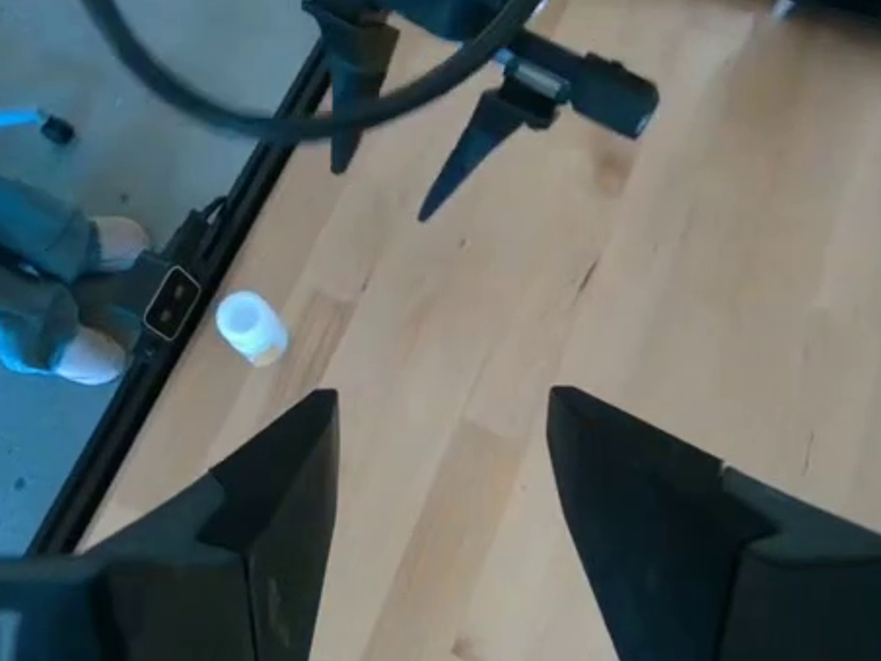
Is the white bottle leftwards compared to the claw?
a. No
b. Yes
b.

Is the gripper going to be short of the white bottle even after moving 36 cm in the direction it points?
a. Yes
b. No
b.

